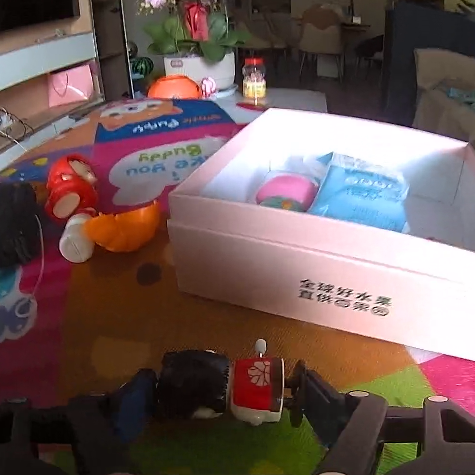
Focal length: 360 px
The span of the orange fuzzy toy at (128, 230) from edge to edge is 3.0 cm.
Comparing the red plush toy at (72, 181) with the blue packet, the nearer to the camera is the blue packet.
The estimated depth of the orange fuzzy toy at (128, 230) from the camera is 25.6 cm.
